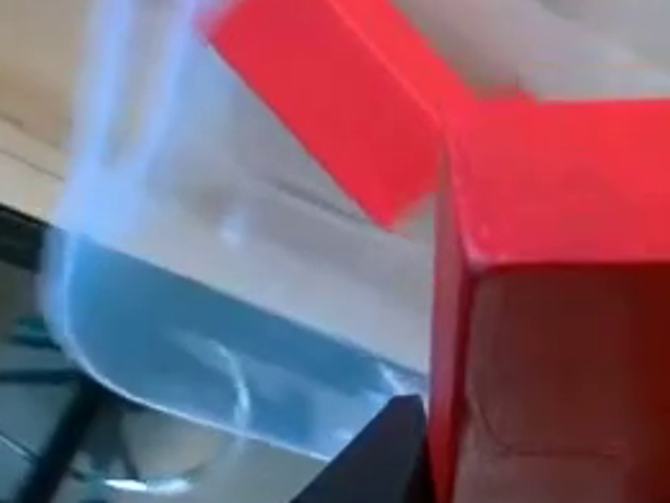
How far back is the spot at (x=237, y=96) relative to the red block at (x=622, y=337), as seen by the camera in inches? around 7.0 inches
What's the depth of the spot at (x=265, y=121) in this frame in inches? around 9.3 inches
Give me the depth of the spot at (x=265, y=137). Measure in inches. around 9.4 inches
